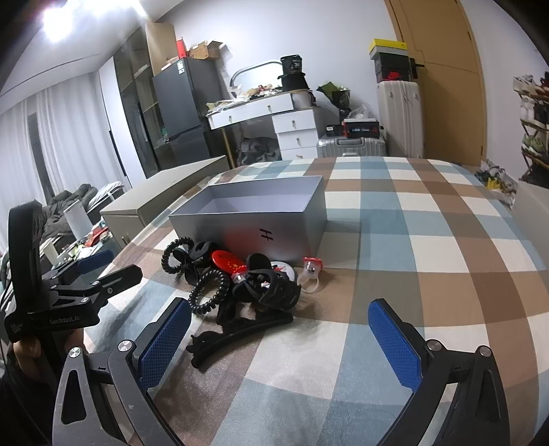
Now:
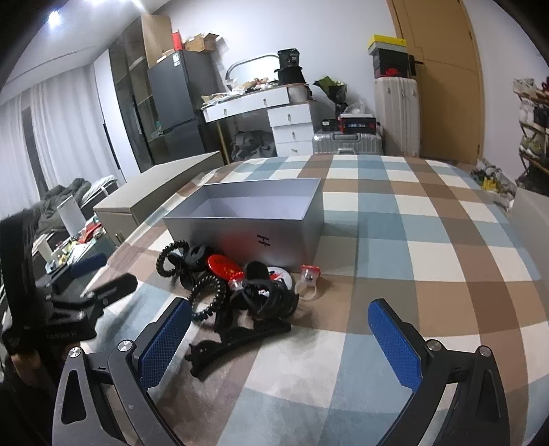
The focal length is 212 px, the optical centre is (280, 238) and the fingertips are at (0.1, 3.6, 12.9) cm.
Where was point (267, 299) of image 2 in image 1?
[269, 288]
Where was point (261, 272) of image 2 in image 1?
[263, 263]
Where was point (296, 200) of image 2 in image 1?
[298, 196]
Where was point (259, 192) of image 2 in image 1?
[263, 191]
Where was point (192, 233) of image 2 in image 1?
[197, 230]
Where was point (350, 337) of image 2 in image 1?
[353, 328]
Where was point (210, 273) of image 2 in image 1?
[214, 268]
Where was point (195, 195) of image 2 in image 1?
[201, 194]
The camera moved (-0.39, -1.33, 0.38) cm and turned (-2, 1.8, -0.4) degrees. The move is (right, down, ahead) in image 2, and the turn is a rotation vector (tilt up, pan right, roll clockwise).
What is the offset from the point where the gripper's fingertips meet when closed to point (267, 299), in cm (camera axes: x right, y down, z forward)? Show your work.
Match in image 1: (269, 288)
Lens distortion: small
With the camera's turn undone = (269, 288) rotated by (2, -1.8, 0.4) degrees = (262, 280)
Disparity in y = 280 - 299 = -19 px
Pixels from centre = 280 - 238 = 42 px
Depth = (focal length · move down - pixels from centre · move ahead) / disparity = (212 · (-1.33) - 42 · 0.38) / (-19) = (-281.96 - 15.96) / (-19) = -297.92 / (-19) = 15.7 cm
Right of the camera ≈ -1.0 cm
Down from the camera ≈ 4.7 cm
From the fingertips = (right, down, depth) - fingertips = (-1.0, 4.7, 15.7) - (0.1, 3.6, 12.9) = (-1.1, 1.1, 2.8) cm
Between the fingers? no
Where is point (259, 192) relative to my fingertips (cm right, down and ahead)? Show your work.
Match in image 1: (263, 191)
Lens distortion: small
With the camera's turn undone = (263, 191) rotated by (2, -1.8, 0.4) degrees = (256, 183)
Disparity in y = 183 - 192 = -9 px, too small to triangulate
Depth ≈ 28.1 cm
Right of the camera = (x - centre x) · depth / focal length = (259 - 280) · 28.1 / 212 = -2.8 cm
Down from the camera = (y - centre y) · depth / focal length = (192 - 238) · 28.1 / 212 = -6.1 cm
From the fingertips = (right, down, depth) - fingertips = (-2.8, -6.1, 28.1) - (0.1, 3.6, 12.9) = (-2.9, -9.7, 15.2) cm
Between the fingers? no
